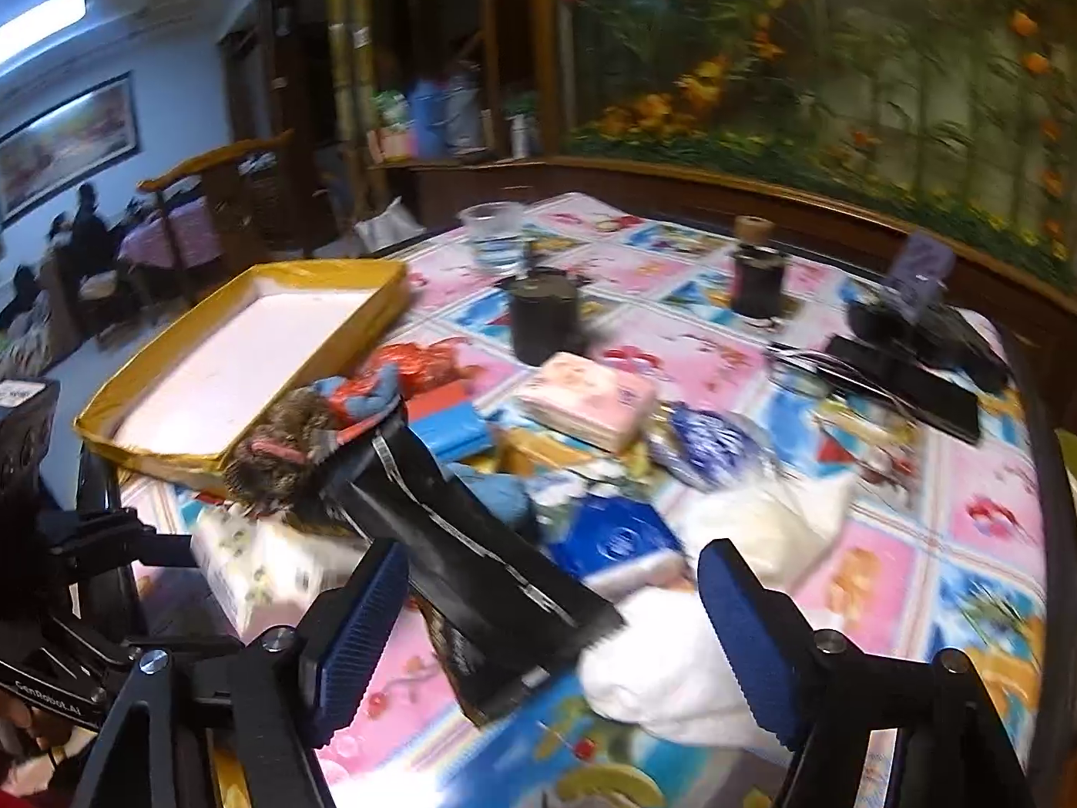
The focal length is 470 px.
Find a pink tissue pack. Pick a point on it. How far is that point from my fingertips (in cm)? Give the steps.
Where the fingertips would meet: pixel (555, 546), depth ≈ 12.9 cm
Pink tissue pack: pixel (586, 400), depth ≈ 29.0 cm
Forward = object depth - fingertip depth = 29.0 - 12.9 = 16.1 cm
Right of the fingertips ≈ 2.1 cm
Down from the fingertips ≈ -4.6 cm
Total distance = sqrt(forward^2 + right^2 + down^2) = sqrt(16.1^2 + 2.1^2 + (-4.6)^2) = 16.9 cm
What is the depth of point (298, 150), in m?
2.94
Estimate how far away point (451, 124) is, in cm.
159.8
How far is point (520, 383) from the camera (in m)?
0.35
